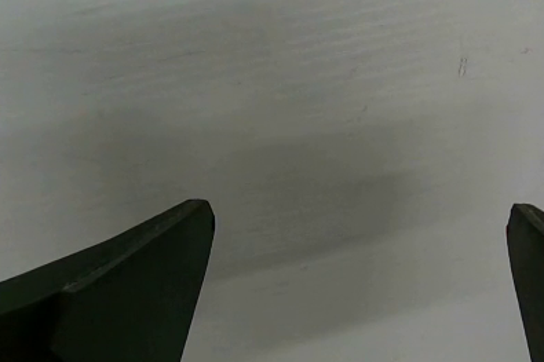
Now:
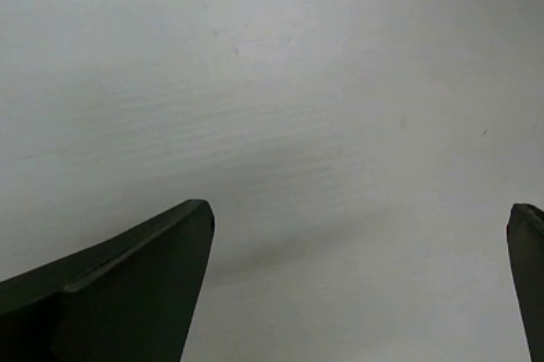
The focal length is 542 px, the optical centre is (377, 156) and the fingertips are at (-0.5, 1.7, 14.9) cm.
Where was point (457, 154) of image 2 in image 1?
[538, 115]
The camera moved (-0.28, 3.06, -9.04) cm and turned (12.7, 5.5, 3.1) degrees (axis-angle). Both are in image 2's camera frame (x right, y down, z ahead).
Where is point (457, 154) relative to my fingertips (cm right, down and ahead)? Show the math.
Match in image 1: (538, 115)
Lens distortion: small
Corrected for the turn = (538, 115) rotated by (-12.7, -5.5, -3.1) degrees = (484, 228)
Shift in y = 228 - 154 = 74 px
Pixels from centre = 228 - 156 = 72 px
Depth = (focal length * move down - pixels from centre * move ahead) / shift = (542 * 3.06 - 72 * (-9.04)) / 74 = (1658.52 - (-650.88)) / 74 = 2309.4 / 74 = 31.2 cm
Right of the camera = (x - centre x) * depth / focal length = (457 - 377) * 31.2 / 542 = 4.6 cm
Down from the camera = (y - centre y) * depth / focal length = (154 - 156) * 31.2 / 542 = -0.1 cm
From the fingertips = (right, down, depth) - fingertips = (4.6, -0.1, 31.2) - (-0.5, 1.7, 14.9) = (5.1, -1.8, 16.3) cm
If I closed now, would that point be between the fingertips? no
